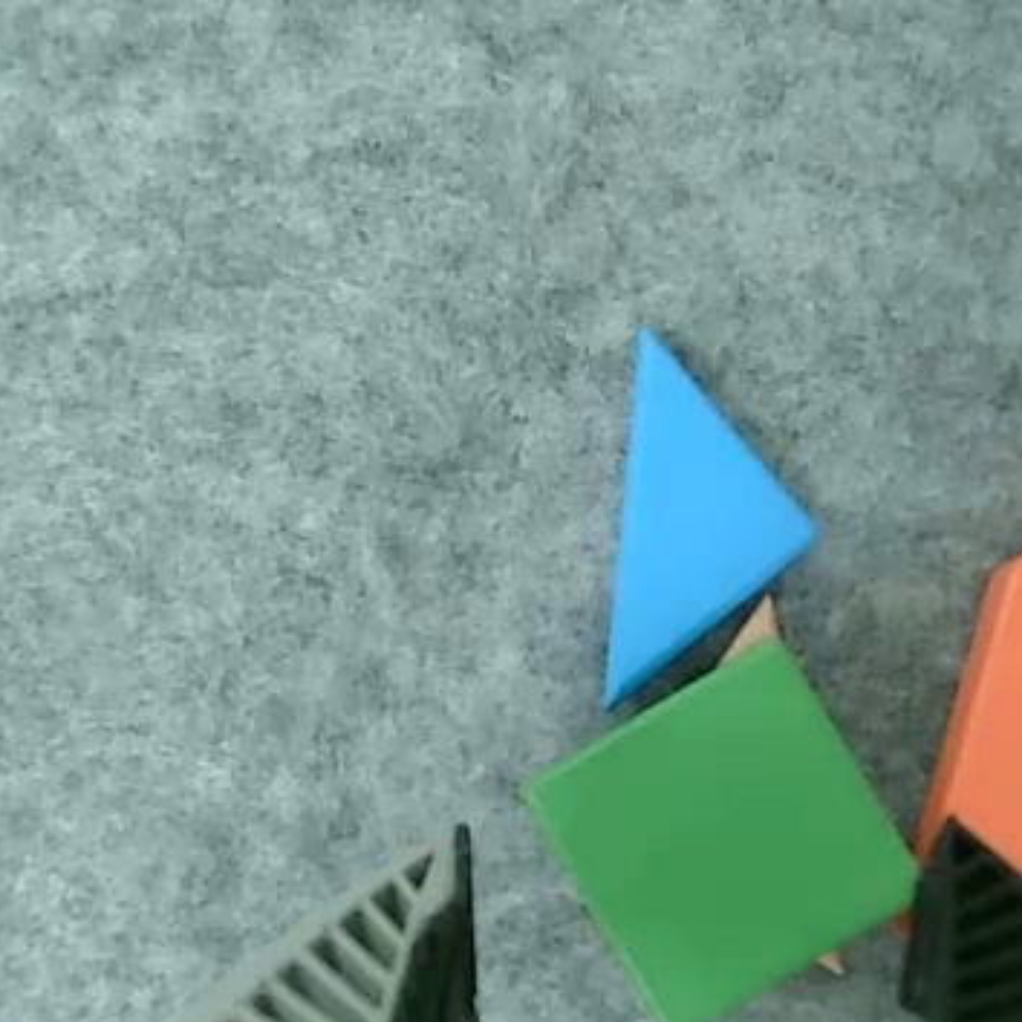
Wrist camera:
Question: In the real world, how wide is the green square?
Answer: ~3.2 centimetres

